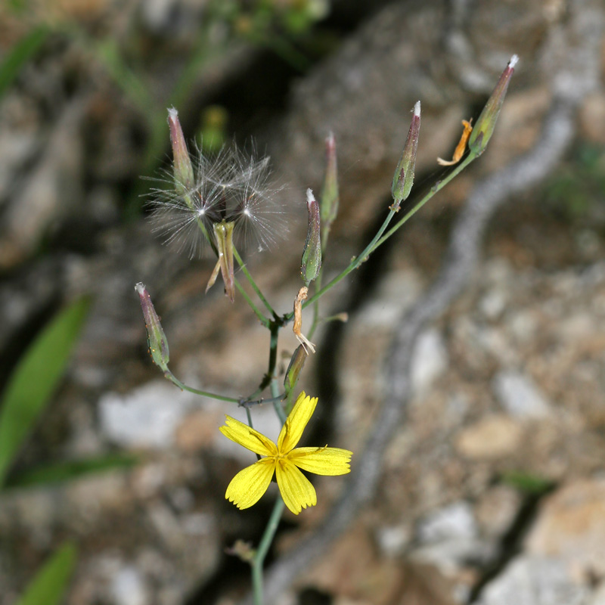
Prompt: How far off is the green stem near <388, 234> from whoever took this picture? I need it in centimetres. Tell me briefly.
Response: The range from the camera to the green stem near <388, 234> is 10.3 centimetres.

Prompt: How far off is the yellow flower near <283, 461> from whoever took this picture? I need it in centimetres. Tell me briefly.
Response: The range from the camera to the yellow flower near <283, 461> is 10.0 centimetres.

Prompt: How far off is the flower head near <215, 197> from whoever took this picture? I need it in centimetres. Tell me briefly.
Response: The range from the camera to the flower head near <215, 197> is 10.6 centimetres.

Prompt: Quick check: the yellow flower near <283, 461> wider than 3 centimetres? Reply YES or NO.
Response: NO

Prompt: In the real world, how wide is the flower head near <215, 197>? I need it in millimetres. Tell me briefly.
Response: The real-world width of the flower head near <215, 197> is close to 16 millimetres.

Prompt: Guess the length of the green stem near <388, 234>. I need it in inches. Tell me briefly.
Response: The span of the green stem near <388, 234> along its longest direction is 1.1 inches.

